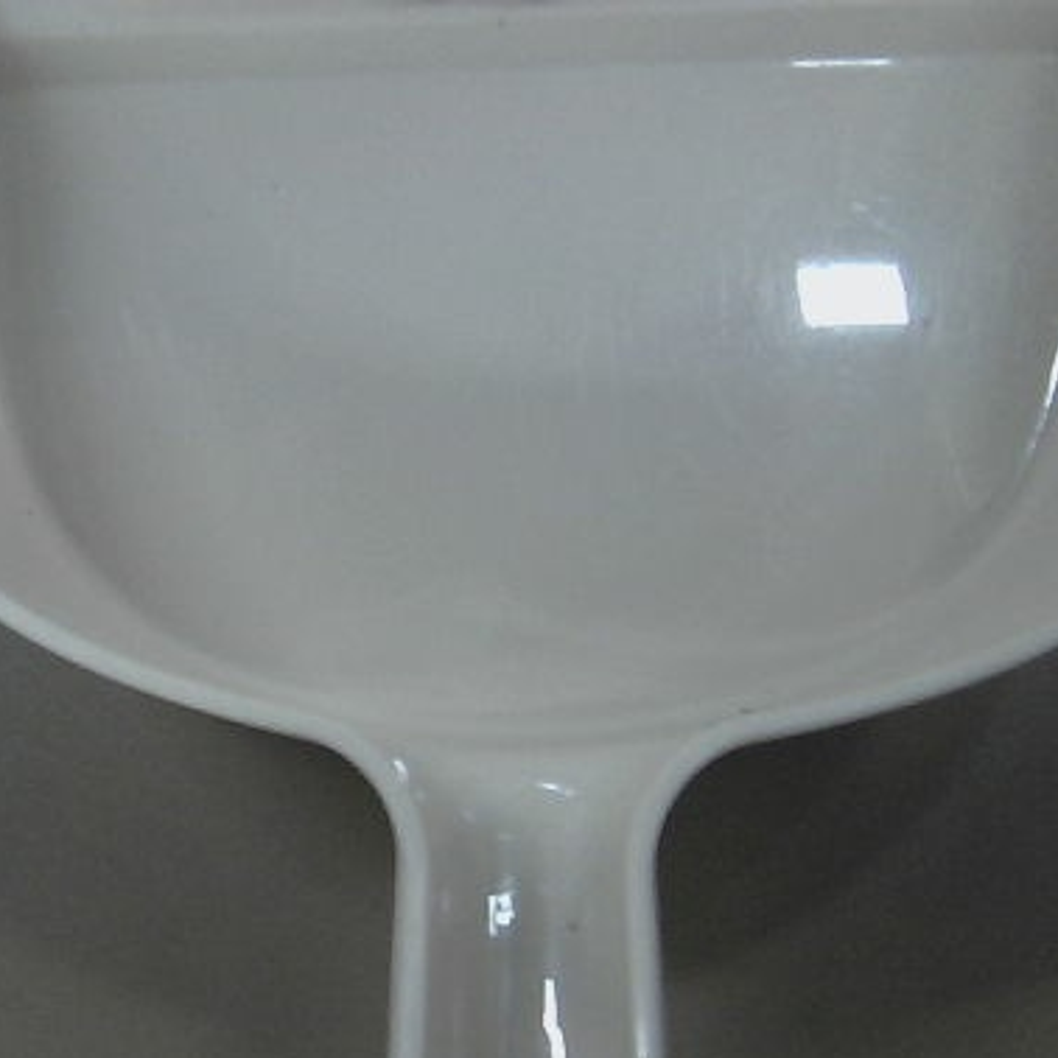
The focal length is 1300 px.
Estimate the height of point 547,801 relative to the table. Its height is 2.1 inches.
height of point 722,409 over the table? Its height is 0.0 inches.
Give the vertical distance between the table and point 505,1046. Its height is 2.3 inches.
